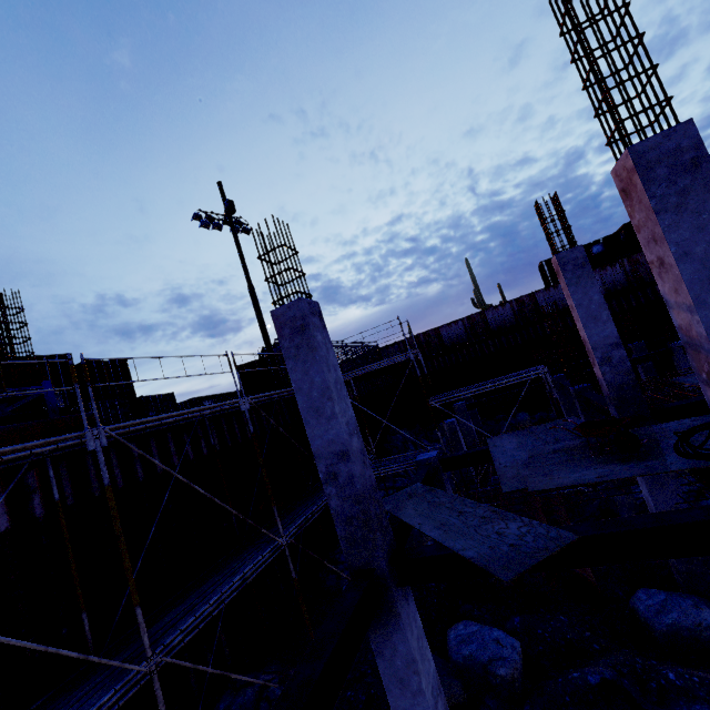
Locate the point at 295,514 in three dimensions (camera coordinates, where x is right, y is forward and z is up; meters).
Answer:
(-1.92, 11.46, -5.14)

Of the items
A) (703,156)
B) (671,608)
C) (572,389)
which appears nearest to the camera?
(703,156)

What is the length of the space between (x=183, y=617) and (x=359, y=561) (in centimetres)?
448

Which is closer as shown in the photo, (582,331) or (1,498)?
(1,498)

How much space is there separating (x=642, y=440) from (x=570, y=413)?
482 inches

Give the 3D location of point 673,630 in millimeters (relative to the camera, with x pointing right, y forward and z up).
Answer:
(6815, 7586, -5891)

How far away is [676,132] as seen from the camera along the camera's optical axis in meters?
3.80

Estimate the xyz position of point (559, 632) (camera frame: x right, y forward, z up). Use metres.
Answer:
(4.45, 7.72, -6.04)

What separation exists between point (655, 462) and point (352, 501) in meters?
4.64

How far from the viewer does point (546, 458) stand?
701 cm

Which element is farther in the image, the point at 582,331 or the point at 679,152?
the point at 582,331

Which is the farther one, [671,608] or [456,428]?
[456,428]

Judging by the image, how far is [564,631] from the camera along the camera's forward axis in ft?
25.4

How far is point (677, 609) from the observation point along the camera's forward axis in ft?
25.0

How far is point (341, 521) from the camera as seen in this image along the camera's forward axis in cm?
534

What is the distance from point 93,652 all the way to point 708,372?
34.1ft

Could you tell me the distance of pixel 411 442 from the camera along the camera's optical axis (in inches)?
947

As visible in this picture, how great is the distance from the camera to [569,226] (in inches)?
336

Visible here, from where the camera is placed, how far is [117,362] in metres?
20.5

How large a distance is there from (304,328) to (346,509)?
2.80 m

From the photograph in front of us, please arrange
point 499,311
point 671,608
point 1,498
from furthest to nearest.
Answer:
point 499,311 > point 671,608 > point 1,498

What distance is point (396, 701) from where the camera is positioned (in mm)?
5086

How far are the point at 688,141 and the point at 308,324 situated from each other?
16.1 feet
